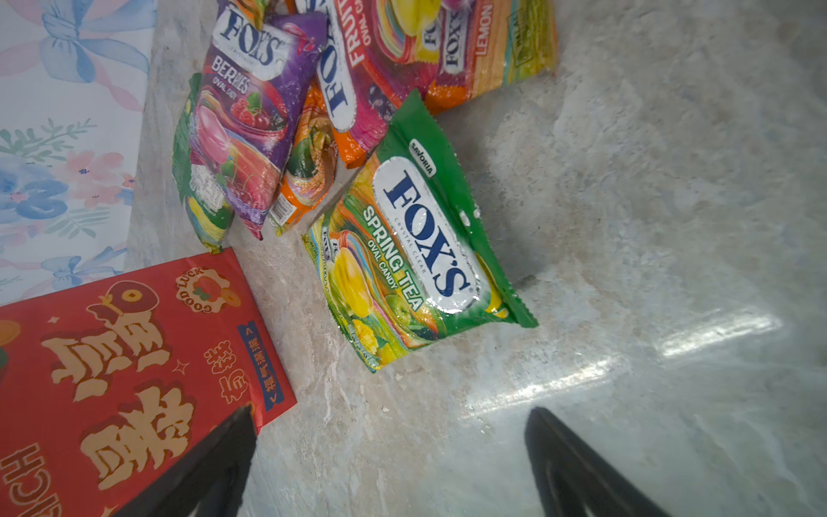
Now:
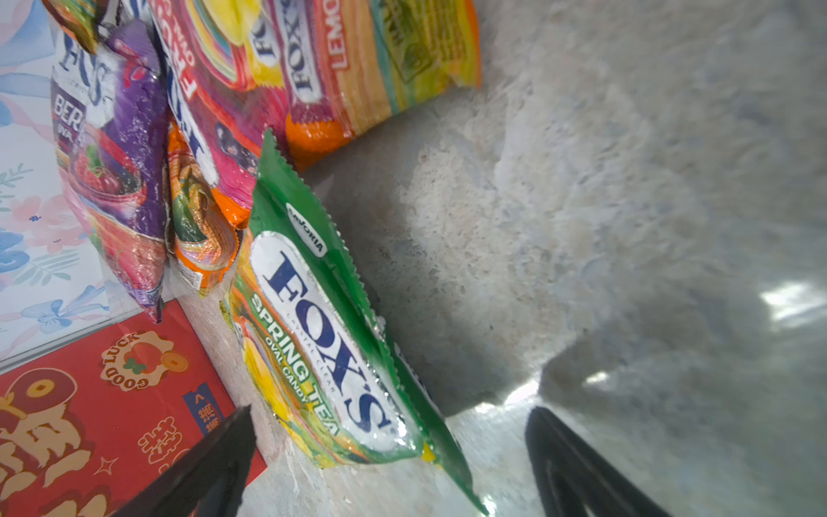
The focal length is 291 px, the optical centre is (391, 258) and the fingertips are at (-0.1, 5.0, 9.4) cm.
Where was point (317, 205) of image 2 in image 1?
[442, 137]
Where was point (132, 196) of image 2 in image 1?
[276, 133]
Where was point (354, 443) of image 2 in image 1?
[432, 312]
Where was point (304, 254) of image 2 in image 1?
[420, 173]
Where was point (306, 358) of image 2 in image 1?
[404, 251]
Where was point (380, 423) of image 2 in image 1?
[461, 286]
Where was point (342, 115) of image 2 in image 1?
[470, 83]
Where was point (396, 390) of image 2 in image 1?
[479, 259]
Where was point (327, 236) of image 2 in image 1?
[440, 160]
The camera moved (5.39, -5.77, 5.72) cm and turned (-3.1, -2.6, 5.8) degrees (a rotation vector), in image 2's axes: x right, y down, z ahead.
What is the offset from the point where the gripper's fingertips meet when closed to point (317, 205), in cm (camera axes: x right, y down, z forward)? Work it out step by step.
Match in image 1: (442, 137)
Lens distortion: small
With the camera's turn undone = (442, 137) rotated by (3.1, 2.6, -5.8) degrees = (443, 112)
Shift in x = 443 - 317 = 126 px
Pixels from centre = 443 - 391 = 52 px
Depth = (focal length * move right - pixels from centre * move ahead) / shift = (291 * 5.39 - 52 * 5.72) / 126 = (1568.49 - 297.44) / 126 = 1271.05 / 126 = 10.1 cm
Right of the camera = (x - centre x) * depth / focal length = (317 - 391) * 10.1 / 291 = -2.6 cm
Down from the camera = (y - centre y) * depth / focal length = (205 - 258) * 10.1 / 291 = -1.8 cm
From the fingertips = (right, down, depth) - fingertips = (-2.6, -1.8, 10.1) - (-0.1, 5.0, 9.4) = (-2.5, -6.8, 0.7) cm
Between the fingers? no
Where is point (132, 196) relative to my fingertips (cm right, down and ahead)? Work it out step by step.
Match in image 1: (276, 133)
Lens distortion: small
With the camera's turn undone = (276, 133) rotated by (3.1, 2.6, -5.8) degrees = (276, 128)
Shift in x = 276 - 132 = 144 px
Pixels from centre = 276 - 391 = -115 px
Depth = (focal length * move right - pixels from centre * move ahead) / shift = (291 * 5.39 - (-115) * 5.72) / 144 = (1568.49 - (-657.8)) / 144 = 2226.29 / 144 = 15.5 cm
Right of the camera ~ -13.8 cm
Down from the camera ~ -3.1 cm
From the fingertips = (right, down, depth) - fingertips = (-13.8, -3.1, 15.5) - (-0.1, 5.0, 9.4) = (-13.7, -8.1, 6.1) cm
Between the fingers? no
